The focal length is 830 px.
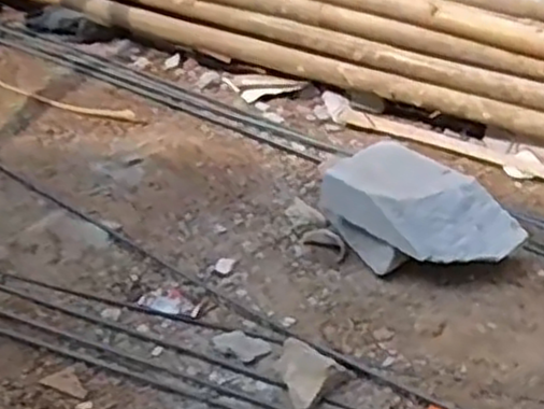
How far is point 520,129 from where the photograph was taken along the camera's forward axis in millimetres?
1793

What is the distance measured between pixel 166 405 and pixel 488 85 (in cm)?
104.7

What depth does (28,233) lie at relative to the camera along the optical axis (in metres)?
1.611

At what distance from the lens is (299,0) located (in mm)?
2054

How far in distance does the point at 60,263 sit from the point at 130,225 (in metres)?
0.192

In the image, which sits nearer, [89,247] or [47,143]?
[89,247]

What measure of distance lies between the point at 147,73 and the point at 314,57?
0.457 metres

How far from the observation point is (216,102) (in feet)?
6.601

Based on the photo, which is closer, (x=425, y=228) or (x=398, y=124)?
(x=425, y=228)

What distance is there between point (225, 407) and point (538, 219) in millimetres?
754

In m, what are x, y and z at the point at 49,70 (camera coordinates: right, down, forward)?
(-0.587, -0.355, 2.246)

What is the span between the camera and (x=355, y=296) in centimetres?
141.1

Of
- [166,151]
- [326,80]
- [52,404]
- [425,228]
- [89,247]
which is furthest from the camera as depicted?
[326,80]

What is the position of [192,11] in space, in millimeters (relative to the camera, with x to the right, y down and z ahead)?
(-200, -492, 2129)

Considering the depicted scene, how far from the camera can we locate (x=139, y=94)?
2115mm

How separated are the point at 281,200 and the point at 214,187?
14.3 cm

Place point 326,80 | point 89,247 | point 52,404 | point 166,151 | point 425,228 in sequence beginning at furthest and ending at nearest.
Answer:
point 326,80, point 166,151, point 89,247, point 425,228, point 52,404

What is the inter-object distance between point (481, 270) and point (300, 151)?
1.803ft

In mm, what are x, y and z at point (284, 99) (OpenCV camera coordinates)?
(31, -254, 2006)

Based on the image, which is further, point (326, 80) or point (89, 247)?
point (326, 80)

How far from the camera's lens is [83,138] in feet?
6.402

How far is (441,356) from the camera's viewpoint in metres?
1.294

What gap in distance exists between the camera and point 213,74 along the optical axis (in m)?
2.122
